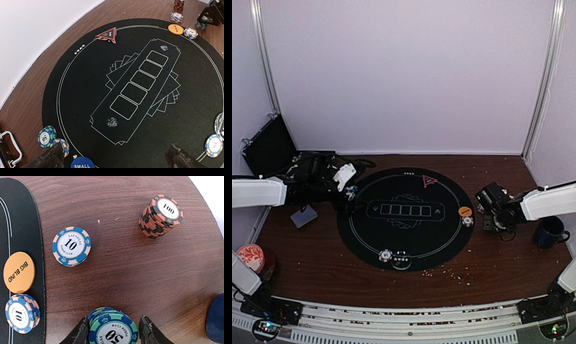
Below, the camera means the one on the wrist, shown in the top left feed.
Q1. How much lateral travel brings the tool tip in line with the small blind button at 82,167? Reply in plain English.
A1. Approximately 57mm to the left.

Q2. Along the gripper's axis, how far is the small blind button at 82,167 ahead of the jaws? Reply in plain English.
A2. Around 51mm to go.

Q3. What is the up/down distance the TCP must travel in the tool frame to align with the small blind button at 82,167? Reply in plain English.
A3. It's 121mm down.

